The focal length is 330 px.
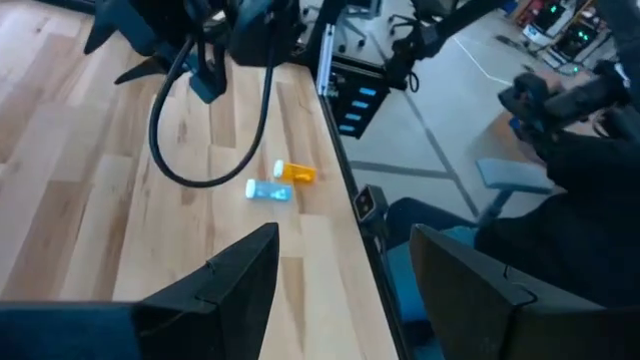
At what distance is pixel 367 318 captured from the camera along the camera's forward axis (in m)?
0.412

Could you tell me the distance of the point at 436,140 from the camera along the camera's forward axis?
2405 millimetres

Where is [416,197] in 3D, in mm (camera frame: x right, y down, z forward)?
(564, 100, 1903)

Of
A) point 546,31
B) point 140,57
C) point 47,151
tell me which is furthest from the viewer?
point 546,31

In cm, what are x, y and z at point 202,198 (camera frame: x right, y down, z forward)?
(-15.7, 2.4, 43.5)

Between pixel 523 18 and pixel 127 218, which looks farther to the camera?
pixel 523 18

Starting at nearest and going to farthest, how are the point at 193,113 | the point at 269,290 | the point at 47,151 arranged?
the point at 269,290
the point at 47,151
the point at 193,113

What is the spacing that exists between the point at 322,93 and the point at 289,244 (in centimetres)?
39.0

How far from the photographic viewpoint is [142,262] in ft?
1.165

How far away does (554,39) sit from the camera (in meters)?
4.680

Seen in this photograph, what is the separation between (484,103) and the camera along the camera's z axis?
3.237 meters

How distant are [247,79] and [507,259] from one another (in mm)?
635

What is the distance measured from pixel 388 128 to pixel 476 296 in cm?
226.6

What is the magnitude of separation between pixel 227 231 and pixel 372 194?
0.213 meters

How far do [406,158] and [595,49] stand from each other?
4259 mm

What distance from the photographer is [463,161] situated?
2.355 metres

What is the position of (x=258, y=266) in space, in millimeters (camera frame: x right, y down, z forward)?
(-15, 21, 79)

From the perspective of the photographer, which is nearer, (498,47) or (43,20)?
(43,20)

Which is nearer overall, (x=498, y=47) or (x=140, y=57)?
(x=140, y=57)

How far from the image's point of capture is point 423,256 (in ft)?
0.315

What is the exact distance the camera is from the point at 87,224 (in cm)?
35.9

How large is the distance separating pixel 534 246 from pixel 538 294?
2.205 ft

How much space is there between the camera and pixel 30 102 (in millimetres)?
431
